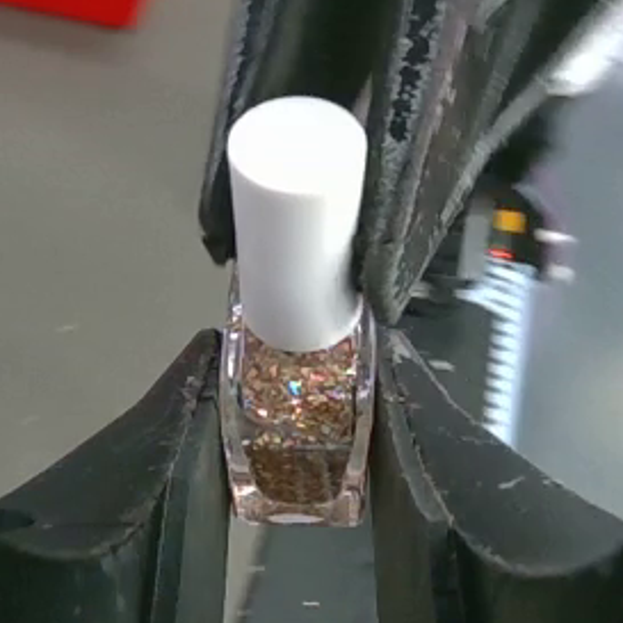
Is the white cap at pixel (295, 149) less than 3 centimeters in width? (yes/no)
yes
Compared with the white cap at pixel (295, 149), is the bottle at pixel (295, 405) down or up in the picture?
down
